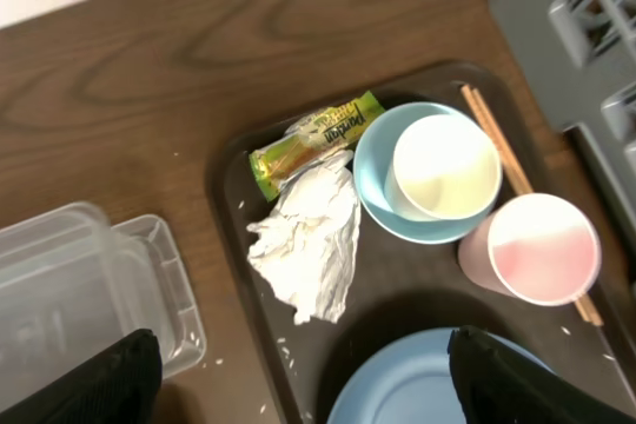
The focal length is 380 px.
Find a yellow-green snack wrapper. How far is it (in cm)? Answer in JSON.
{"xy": [326, 131], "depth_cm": 36.3}
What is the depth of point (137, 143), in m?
0.375
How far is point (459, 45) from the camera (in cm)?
39.1
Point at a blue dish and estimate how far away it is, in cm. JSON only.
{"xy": [438, 231], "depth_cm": 30.8}
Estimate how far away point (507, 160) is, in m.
0.359
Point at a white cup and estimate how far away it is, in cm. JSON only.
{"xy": [444, 176], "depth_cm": 27.2}
